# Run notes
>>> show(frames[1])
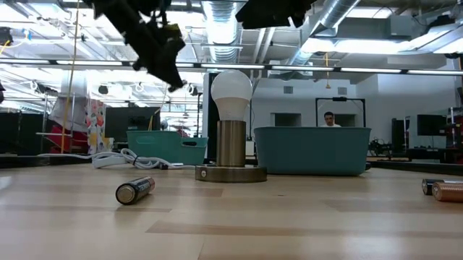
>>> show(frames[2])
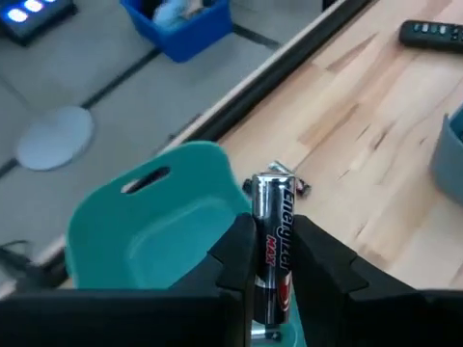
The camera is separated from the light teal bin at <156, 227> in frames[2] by 321 millimeters.
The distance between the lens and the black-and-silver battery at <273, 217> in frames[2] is 96 millimeters.
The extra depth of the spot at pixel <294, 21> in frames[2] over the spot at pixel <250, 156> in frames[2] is 1441 millimeters.
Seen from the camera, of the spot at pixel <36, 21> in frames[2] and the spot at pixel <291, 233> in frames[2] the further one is the spot at pixel <36, 21> in frames[2].
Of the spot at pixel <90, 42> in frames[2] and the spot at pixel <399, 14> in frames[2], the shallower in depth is the spot at pixel <399, 14> in frames[2].
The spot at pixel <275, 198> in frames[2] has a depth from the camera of 96 millimeters.
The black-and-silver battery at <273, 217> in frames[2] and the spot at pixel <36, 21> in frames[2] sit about 2644 millimeters from each other.
